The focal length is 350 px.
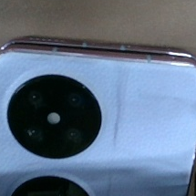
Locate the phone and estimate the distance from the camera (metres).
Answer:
(96, 150), 0.128 metres

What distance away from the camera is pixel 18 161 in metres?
0.13

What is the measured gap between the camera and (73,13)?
0.12 m

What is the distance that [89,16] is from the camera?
0.12m

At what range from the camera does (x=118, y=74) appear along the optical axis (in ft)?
0.38

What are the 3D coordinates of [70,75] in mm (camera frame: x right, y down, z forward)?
(-9, -8, 117)

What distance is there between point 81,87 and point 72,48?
0.01 metres

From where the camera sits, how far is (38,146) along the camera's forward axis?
127 mm

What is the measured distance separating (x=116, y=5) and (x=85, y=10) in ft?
0.03

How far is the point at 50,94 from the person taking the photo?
0.12m

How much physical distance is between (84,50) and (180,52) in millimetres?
33

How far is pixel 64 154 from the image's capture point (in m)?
0.13

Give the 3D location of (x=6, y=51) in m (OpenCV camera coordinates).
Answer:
(-0.030, -0.015, 0.116)

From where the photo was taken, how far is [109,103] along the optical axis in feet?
0.40

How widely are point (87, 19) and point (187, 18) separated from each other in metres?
0.03
